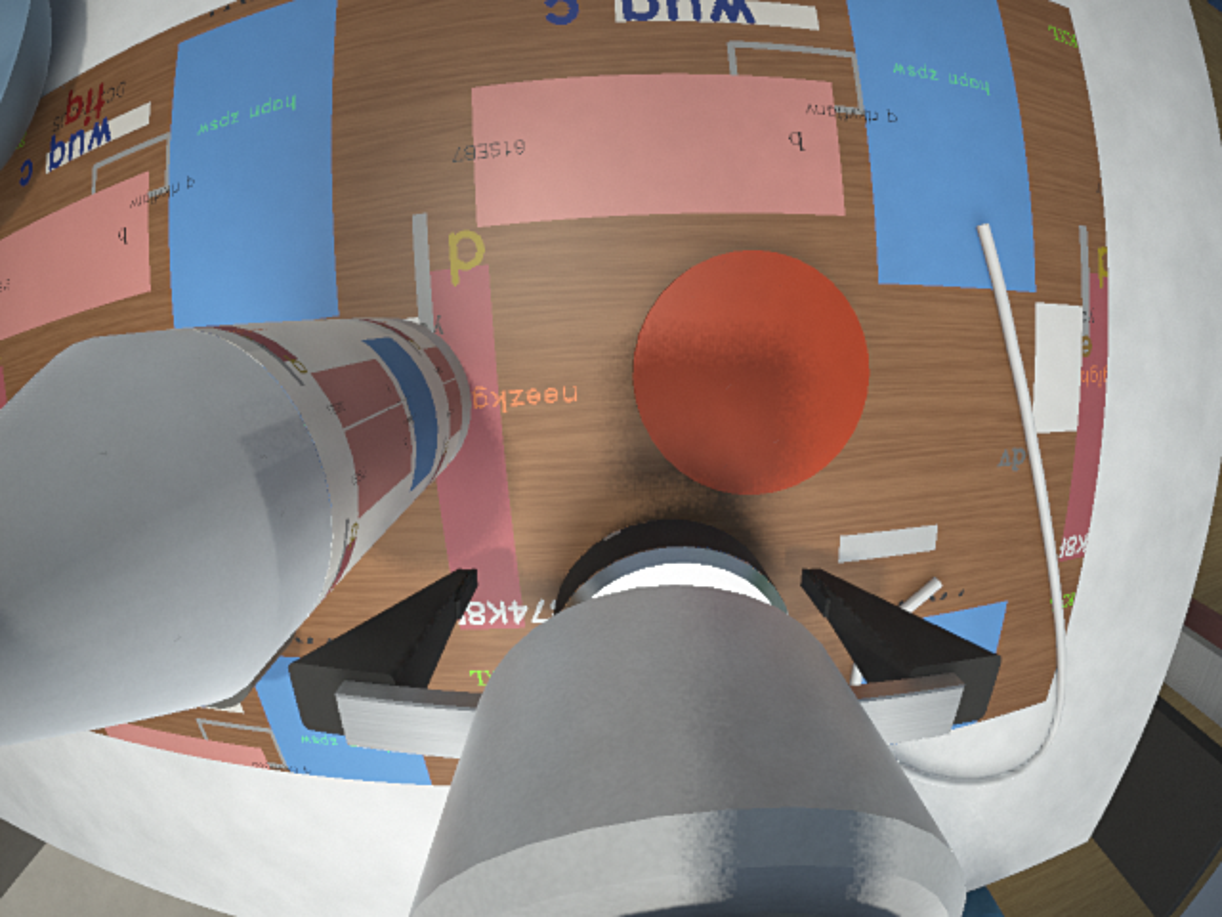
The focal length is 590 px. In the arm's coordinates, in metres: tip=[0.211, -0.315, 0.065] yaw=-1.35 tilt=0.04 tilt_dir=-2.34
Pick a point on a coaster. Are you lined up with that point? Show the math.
Coaster: pixel (751, 371)
Spot straight below the gripper: (640, 571)
Gap right in the picture ≈ 0.040 m
Gap up in the picture ≈ 0.060 m
Picture right, in the arm's axes = (cos(yaw), sin(yaw)) = (cos(-1.35), sin(-1.35)) = (0.219, -0.976)
Picture up, in the arm's axes = (-sin(yaw), cos(yaw)) = (0.976, 0.219)
Move = gap right × picture right + gap up × picture up = 0.040 × (0.219, -0.976) + 0.060 × (0.976, 0.219) = (0.067, -0.026) m
Target = tip + move = (0.211, -0.315) + (0.067, -0.026) = (0.278, -0.341) m
Length of the move = √(0.067² + (-0.026)²) = 0.072 m
Lined up (within 0.02 m)? 0.072 ≥ 0.02, so no
